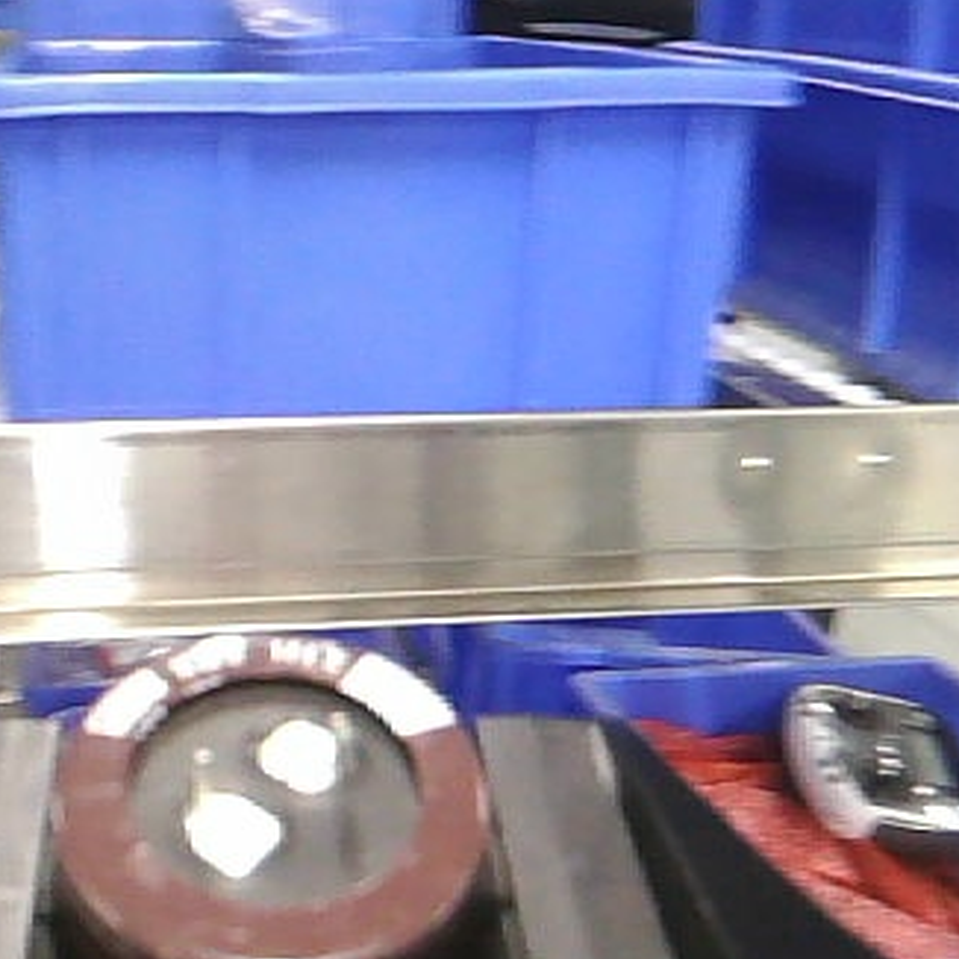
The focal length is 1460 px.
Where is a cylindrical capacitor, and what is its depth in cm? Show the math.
Position in the image: (269, 798)
Endpoints: (66, 908), (469, 908)
Apparent span = 469 - 66 = 403 px
Real span: about 2.5 cm
Depth = focal length * real span / apparent span = 1460 * 2.5 / 403 = 9.1 cm
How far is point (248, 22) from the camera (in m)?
1.192
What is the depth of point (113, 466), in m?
0.634
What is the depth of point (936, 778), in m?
1.074
